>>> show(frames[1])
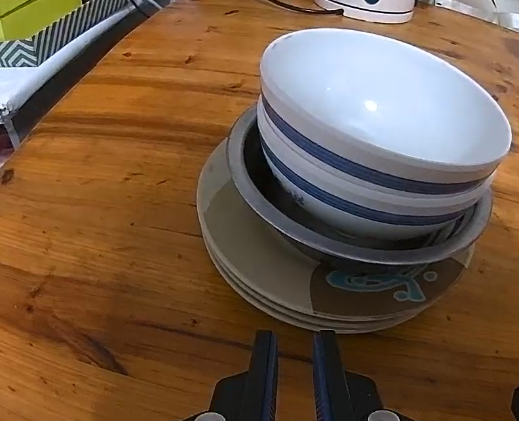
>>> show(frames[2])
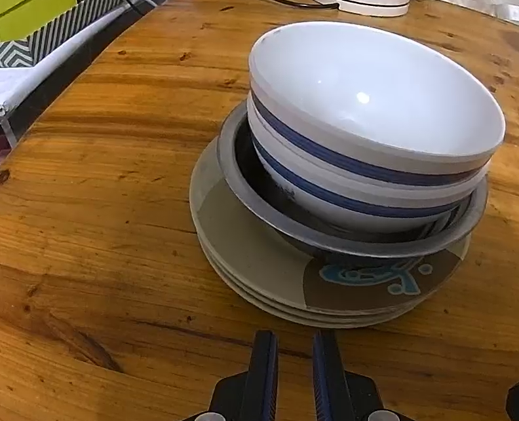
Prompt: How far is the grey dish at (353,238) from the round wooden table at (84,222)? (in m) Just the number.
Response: 0.167

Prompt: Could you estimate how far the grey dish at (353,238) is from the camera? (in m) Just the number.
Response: 0.156

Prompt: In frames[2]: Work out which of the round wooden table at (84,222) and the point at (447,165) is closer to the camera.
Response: point at (447,165)

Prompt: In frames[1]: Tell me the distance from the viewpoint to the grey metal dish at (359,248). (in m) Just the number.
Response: 0.147

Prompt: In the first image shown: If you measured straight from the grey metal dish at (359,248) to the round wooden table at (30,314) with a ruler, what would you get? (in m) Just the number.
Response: 0.176

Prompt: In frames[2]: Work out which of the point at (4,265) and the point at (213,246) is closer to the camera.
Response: point at (213,246)

